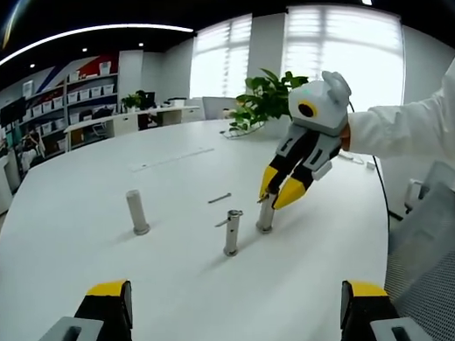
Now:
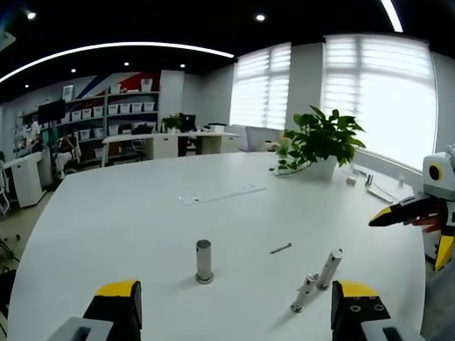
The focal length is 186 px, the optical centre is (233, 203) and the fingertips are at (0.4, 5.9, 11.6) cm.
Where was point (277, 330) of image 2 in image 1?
[208, 273]
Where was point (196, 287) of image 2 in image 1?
[132, 239]
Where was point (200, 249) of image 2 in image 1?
[129, 200]
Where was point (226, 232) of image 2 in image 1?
[168, 190]
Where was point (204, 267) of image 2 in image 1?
[138, 219]
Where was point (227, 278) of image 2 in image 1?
[163, 228]
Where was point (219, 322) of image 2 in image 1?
[150, 268]
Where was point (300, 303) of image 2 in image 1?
[232, 246]
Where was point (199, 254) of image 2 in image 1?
[130, 205]
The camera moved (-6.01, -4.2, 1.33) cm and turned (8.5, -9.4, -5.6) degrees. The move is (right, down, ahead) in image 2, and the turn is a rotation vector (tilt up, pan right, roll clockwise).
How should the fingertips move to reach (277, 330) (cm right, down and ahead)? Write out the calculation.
In image 1: (208, 273)
Lens distortion: too large to triangulate
Depth: about 18.2 cm
Right of the camera: about 5.4 cm
Down from the camera: about 15.5 cm
From the fingertips = (right, down, depth) - fingertips = (5.4, 15.5, 18.2) - (0.4, 5.9, 11.6) = (5.0, 9.6, 6.6) cm
Would closing now pinch that exact spot? no
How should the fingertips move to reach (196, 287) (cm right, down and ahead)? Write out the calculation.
In image 1: (132, 239)
Lens distortion: too large to triangulate
Depth: about 24.0 cm
Right of the camera: about -5.2 cm
Down from the camera: about 11.9 cm
From the fingertips = (right, down, depth) - fingertips = (-5.2, 11.9, 24.0) - (0.4, 5.9, 11.6) = (-5.6, 6.0, 12.4) cm
Would closing now pinch that exact spot? no
